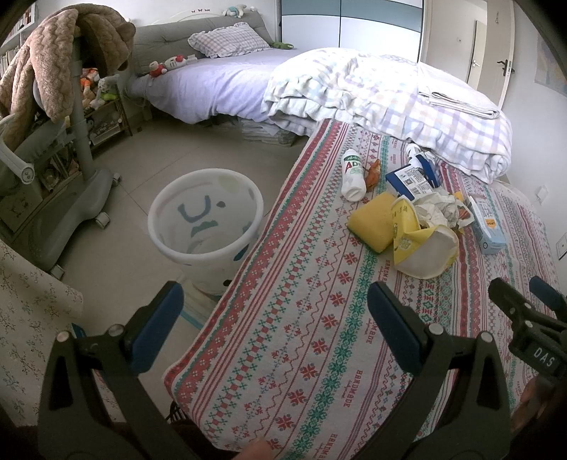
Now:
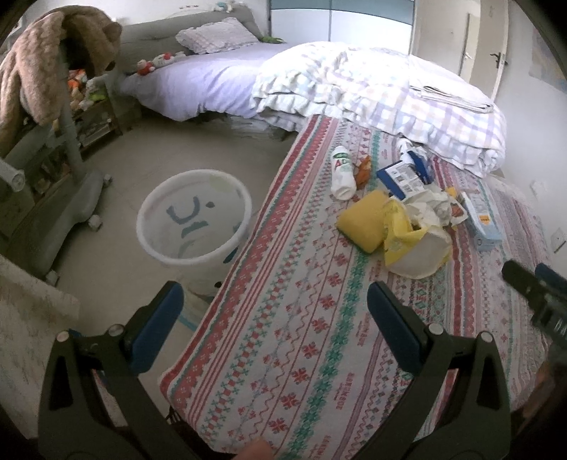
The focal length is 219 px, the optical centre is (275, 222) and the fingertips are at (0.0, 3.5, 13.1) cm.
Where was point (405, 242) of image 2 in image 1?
[413, 240]
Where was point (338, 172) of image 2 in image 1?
[349, 174]
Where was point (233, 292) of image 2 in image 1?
[243, 288]
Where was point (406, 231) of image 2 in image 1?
[415, 229]
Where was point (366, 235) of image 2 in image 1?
[375, 235]
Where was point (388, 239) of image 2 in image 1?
[398, 237]
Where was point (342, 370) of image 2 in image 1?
[350, 367]
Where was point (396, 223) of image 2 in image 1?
[405, 221]
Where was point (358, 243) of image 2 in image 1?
[368, 243]
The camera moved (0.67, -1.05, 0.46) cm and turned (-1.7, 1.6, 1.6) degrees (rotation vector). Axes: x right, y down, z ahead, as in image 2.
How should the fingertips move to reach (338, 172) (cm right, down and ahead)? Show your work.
In image 1: (349, 174)
Lens distortion: small
Without the rotation = (349, 174) rotated by (1.7, -1.6, -1.6) degrees = (341, 166)
Parallax in y = 166 − 172 = -6 px, too small to triangulate
Depth by eye ≈ 29.6 cm
Right of the camera ≈ 9.1 cm
Down from the camera ≈ -7.1 cm
Offset = (right, down, depth) − fingertips = (9.1, -7.1, 29.6) − (0.0, 3.5, 13.1) = (9.1, -10.6, 16.5) cm
Is that point where the fingertips would close? no
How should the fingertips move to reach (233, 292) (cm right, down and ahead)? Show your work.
In image 1: (243, 288)
Lens distortion: too large to triangulate
Depth by eye ≈ 22.7 cm
Right of the camera ≈ -4.6 cm
Down from the camera ≈ 7.7 cm
Offset = (right, down, depth) − fingertips = (-4.6, 7.7, 22.7) − (0.0, 3.5, 13.1) = (-4.6, 4.2, 9.6) cm
Is that point where the fingertips would close? no
